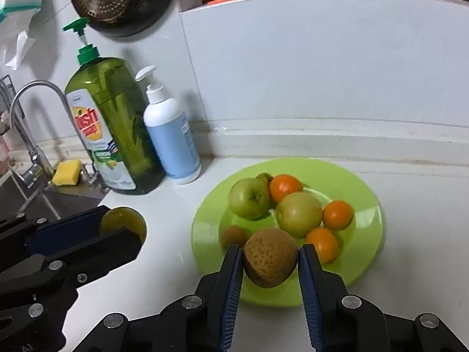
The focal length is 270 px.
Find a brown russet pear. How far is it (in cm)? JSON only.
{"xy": [270, 262], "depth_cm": 11.0}
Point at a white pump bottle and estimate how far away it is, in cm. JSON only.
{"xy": [170, 134], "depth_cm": 34.6}
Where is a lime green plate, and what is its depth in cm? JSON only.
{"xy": [365, 195], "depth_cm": 30.8}
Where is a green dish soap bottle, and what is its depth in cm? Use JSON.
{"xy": [111, 130], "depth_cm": 32.1}
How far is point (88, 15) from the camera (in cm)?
28.3
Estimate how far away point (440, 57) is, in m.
0.272
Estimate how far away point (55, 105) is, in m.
0.486
